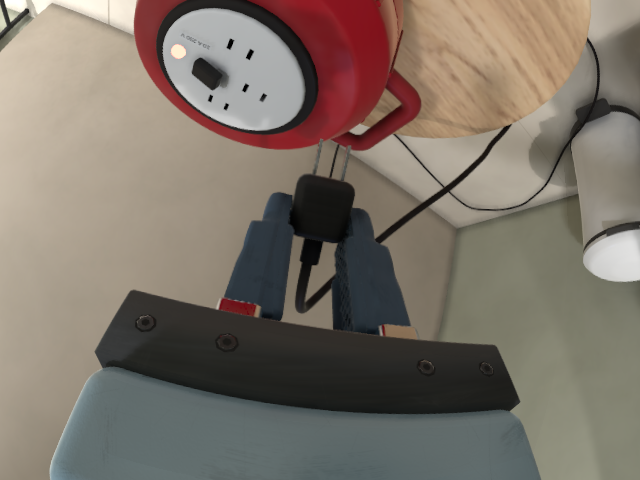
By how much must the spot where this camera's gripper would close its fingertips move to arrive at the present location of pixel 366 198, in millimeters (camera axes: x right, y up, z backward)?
(163, 136, -924)

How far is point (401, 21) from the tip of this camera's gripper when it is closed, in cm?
15.4

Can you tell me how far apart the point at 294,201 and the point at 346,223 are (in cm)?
2.4

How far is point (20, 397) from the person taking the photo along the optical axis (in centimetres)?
46.2

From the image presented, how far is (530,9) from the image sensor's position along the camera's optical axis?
14.4 cm

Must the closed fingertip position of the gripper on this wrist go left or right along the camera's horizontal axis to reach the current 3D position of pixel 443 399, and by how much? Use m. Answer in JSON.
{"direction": "right", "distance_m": 0.028}

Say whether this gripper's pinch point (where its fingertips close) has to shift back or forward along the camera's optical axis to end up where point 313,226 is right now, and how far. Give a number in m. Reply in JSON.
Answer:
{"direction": "back", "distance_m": 0.020}

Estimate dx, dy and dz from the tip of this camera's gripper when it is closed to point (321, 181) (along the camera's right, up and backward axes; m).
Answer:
(0.003, 0.017, 0.023)

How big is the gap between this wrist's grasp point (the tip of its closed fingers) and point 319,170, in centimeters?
87.9

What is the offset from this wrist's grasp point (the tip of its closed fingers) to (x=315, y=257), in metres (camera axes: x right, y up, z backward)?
(0.000, -0.015, 0.011)

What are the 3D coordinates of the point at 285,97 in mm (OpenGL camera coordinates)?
(-20, 84, -172)

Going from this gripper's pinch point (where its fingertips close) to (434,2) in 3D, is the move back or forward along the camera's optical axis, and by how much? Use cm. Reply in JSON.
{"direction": "forward", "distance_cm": 2.1}

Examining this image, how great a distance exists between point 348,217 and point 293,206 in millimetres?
24

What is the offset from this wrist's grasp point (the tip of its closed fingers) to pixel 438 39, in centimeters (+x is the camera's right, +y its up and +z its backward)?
(9.6, 15.2, -4.9)

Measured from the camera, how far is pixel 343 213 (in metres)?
0.133

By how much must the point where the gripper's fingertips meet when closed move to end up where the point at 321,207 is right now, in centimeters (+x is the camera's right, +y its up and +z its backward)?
(0.3, 0.6, 2.2)

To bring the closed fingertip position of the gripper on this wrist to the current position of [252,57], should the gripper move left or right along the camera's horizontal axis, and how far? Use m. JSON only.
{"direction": "left", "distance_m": 0.034}

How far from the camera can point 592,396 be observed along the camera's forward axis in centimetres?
52.7

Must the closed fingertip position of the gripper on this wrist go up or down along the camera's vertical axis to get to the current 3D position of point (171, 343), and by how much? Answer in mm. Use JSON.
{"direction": "down", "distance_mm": 27}

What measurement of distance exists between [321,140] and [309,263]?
5.5 centimetres
